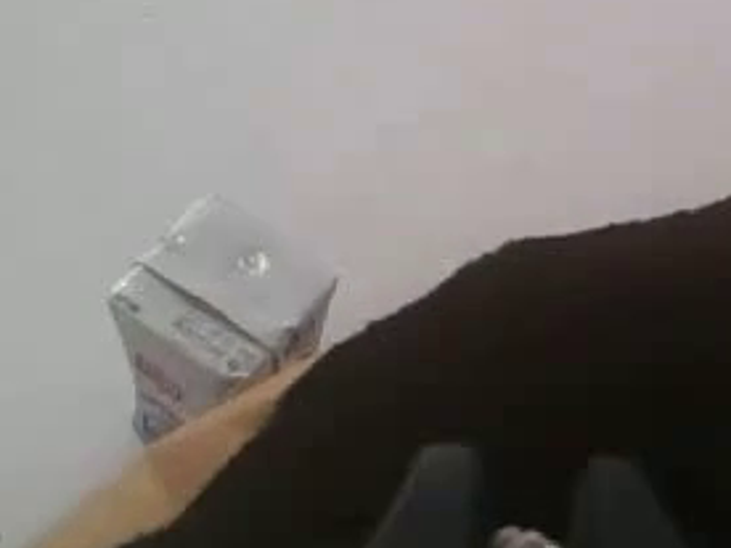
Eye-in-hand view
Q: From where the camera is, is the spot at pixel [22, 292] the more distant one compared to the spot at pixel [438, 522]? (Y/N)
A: Y.
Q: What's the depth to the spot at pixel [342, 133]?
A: 506 millimeters.
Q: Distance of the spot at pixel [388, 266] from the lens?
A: 478 millimeters.
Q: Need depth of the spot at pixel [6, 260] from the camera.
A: 477 millimeters.
